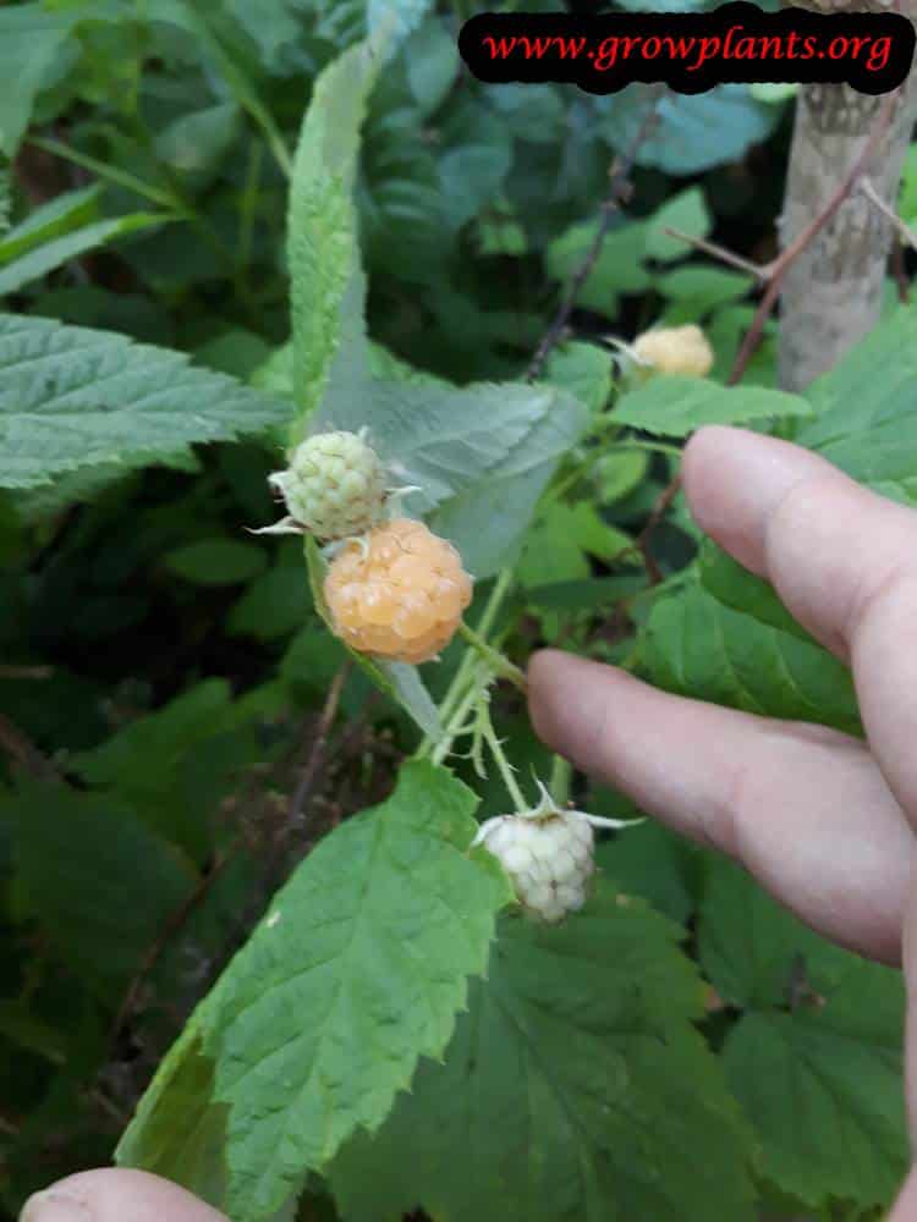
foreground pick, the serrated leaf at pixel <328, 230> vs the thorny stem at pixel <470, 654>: the serrated leaf
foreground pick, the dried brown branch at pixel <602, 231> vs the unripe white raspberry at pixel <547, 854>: the unripe white raspberry
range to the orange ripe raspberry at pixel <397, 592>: 20.1 cm
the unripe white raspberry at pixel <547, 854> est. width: 1.4 cm
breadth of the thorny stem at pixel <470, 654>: 0.2 cm
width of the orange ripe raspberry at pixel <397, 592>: 1.7 cm
